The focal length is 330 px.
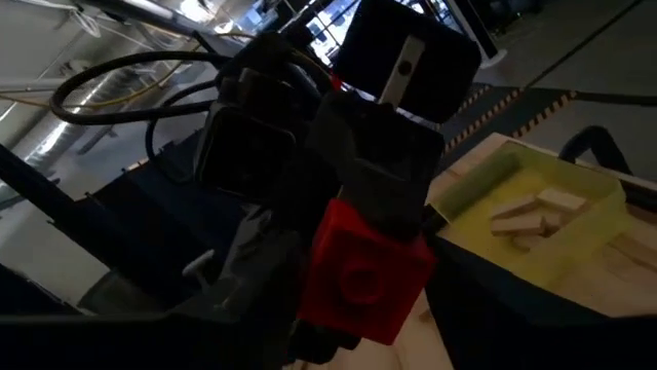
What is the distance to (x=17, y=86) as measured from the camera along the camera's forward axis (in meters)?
2.865

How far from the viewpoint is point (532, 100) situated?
7.658 ft

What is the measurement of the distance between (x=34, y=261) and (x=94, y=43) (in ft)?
7.142

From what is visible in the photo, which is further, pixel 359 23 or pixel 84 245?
pixel 84 245

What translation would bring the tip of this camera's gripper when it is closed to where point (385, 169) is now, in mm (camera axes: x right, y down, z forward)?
(11, -25, 22)

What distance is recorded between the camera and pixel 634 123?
162.5 centimetres

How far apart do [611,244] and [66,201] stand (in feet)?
2.793

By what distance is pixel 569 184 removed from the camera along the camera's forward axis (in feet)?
1.665

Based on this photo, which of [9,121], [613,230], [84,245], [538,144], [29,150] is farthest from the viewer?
[29,150]

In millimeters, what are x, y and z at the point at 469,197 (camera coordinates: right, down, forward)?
(272, 23, 656)

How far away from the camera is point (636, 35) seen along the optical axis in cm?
214.9

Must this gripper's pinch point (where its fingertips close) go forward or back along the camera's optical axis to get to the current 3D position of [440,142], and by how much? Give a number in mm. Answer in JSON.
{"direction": "forward", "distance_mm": 38}

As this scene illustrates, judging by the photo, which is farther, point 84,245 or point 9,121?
point 9,121

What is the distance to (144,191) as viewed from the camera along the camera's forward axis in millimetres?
3311

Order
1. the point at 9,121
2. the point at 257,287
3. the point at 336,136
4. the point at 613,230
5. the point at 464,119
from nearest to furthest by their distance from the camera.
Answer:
the point at 257,287, the point at 336,136, the point at 613,230, the point at 464,119, the point at 9,121

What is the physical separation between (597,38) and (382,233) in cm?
321.4

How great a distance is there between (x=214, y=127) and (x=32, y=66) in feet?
13.511

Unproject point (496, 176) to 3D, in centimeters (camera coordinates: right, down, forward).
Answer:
(32.3, -2.0, 65.3)

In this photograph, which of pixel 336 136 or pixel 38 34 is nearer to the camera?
pixel 336 136

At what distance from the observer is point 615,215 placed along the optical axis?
1.349 feet

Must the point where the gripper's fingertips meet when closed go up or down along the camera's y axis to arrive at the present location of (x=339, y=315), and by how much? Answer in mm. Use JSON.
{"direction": "down", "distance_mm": 18}

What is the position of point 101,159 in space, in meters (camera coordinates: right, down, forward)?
(-2.808, -0.321, 4.039)

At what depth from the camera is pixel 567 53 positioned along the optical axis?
2.532 m

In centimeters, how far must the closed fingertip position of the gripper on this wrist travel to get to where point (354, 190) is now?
1.7

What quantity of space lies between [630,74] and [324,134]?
254.6 centimetres

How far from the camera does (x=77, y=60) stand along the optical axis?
3337 mm

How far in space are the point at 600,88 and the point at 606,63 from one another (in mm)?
306
